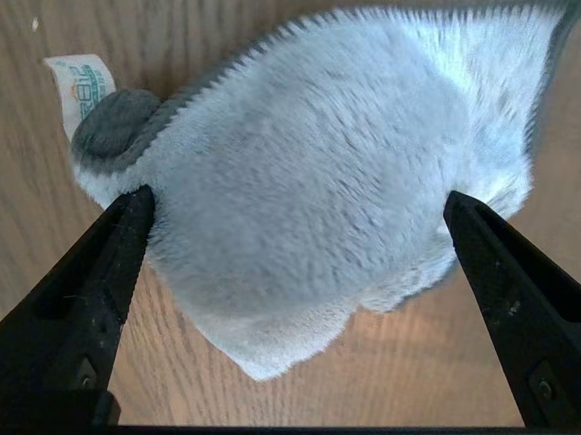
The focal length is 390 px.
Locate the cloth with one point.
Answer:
(315, 180)

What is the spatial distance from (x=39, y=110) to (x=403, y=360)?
0.686 ft

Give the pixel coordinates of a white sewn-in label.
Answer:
[80, 84]

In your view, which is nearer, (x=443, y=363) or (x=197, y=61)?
(x=197, y=61)

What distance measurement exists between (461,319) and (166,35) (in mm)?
184

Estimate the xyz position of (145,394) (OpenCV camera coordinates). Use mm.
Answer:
(-88, 108, 232)

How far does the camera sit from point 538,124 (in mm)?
146

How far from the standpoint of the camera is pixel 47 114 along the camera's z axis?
5.38 inches

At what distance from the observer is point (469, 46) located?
122 millimetres

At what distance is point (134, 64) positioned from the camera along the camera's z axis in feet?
0.425

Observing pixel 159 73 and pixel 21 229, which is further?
pixel 21 229

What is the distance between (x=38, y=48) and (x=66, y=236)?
78 mm

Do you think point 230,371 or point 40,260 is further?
point 230,371

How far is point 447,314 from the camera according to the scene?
0.201 meters

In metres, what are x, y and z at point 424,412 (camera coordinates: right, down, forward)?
(0.083, 0.121, 0.247)

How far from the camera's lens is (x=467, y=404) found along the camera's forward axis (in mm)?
243

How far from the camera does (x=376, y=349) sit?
0.215 m

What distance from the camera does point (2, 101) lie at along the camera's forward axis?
0.439 feet

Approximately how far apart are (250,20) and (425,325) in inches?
6.47
